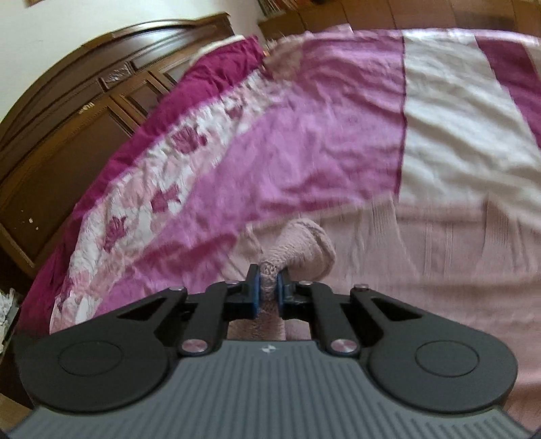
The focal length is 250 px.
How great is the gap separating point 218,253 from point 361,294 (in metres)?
0.322

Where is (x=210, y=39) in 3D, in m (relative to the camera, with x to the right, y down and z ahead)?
(-0.422, -1.220, 1.462)

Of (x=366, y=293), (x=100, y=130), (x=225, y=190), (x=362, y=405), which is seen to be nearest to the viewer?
(x=362, y=405)

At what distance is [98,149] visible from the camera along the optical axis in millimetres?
872

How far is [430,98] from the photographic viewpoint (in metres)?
0.459

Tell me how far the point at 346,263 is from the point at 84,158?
104.2 centimetres

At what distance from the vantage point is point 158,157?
0.698 m

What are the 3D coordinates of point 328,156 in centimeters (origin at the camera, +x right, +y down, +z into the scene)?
(11.3, -10.4, 46.5)

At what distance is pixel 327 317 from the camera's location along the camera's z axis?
0.231ft

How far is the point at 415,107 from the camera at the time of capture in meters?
0.456

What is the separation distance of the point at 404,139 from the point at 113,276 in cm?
64.3

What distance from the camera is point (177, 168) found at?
2.212 ft

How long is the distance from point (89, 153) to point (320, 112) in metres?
0.909

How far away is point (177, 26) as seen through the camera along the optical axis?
121.7 cm

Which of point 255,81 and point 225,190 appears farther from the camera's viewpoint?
point 255,81

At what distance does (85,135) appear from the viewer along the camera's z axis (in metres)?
0.821

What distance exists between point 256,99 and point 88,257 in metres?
0.759

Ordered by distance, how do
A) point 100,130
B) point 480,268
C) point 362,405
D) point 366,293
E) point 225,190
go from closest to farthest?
point 362,405, point 366,293, point 480,268, point 225,190, point 100,130

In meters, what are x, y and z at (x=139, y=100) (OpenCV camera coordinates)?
(-0.622, -0.531, 1.015)

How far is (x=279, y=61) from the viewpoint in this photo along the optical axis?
103.0cm

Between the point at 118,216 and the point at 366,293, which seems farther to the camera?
the point at 118,216

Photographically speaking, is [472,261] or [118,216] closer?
[472,261]

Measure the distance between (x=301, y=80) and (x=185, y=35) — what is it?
1.042 m
